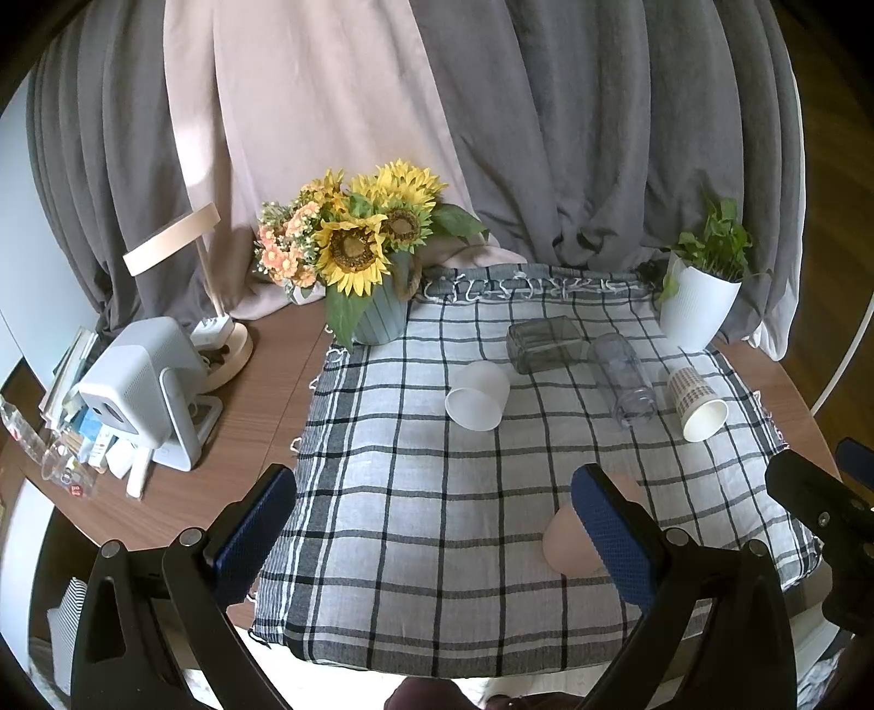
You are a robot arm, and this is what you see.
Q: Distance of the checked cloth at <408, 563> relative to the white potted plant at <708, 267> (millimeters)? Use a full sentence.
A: The estimated distance from the checked cloth at <408, 563> to the white potted plant at <708, 267> is 569mm.
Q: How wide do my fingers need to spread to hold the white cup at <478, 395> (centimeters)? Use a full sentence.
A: The width across the white cup at <478, 395> works out to 6.4cm.
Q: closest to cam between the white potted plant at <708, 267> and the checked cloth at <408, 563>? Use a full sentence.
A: Of the checked cloth at <408, 563> and the white potted plant at <708, 267>, the one nearer the lens is the checked cloth.
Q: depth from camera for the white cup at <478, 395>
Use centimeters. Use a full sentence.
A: The range from the camera to the white cup at <478, 395> is 36.8cm.
